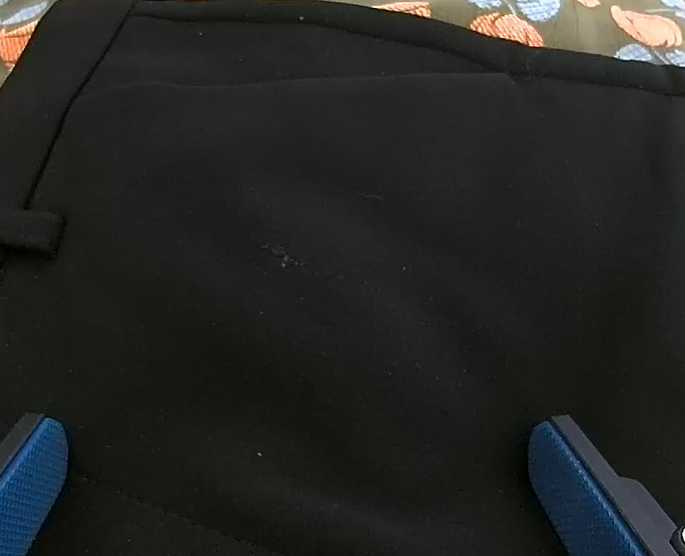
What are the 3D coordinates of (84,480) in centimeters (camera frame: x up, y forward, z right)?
(-4.5, 10.4, -5.5)

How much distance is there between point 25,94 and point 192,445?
0.428ft

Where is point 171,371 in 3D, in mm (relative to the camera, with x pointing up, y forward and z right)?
(-21, 116, -38)

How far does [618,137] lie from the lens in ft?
0.500

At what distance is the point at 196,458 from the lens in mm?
108

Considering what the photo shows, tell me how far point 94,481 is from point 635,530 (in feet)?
0.347

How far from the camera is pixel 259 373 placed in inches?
4.54

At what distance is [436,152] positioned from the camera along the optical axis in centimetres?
14.7

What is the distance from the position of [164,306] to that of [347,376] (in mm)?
45

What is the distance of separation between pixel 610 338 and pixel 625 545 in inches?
2.43

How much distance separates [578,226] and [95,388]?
0.418ft

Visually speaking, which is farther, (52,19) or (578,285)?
(52,19)

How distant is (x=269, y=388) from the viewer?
11.4 cm

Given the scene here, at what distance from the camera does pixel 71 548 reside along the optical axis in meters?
0.093

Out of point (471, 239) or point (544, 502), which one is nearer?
point (544, 502)

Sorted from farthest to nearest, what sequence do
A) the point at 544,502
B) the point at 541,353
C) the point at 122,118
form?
the point at 122,118 > the point at 541,353 > the point at 544,502

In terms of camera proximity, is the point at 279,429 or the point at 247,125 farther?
the point at 247,125

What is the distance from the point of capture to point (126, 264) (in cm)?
12.6

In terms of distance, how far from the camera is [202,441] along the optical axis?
110mm

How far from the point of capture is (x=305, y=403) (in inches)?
4.46

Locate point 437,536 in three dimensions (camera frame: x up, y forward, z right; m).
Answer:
(-0.052, 0.101, 0.020)

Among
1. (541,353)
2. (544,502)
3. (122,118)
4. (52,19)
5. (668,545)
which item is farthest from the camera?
(52,19)

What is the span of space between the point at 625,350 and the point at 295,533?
8.8 cm
